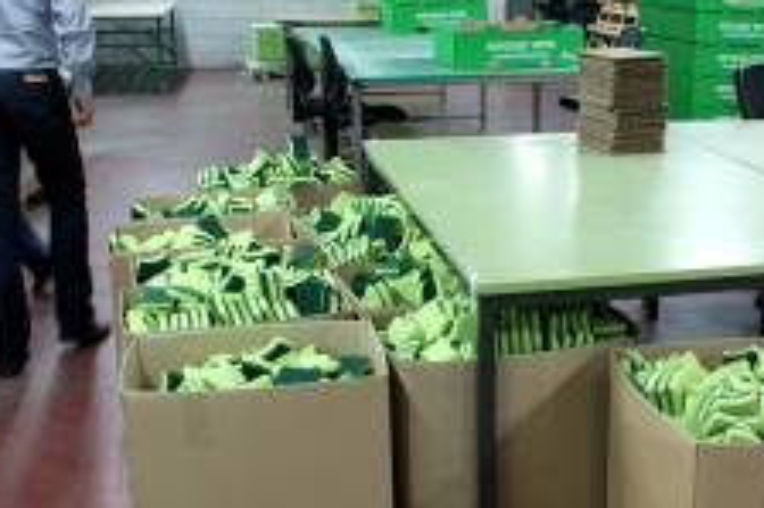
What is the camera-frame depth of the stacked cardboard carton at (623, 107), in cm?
375.4
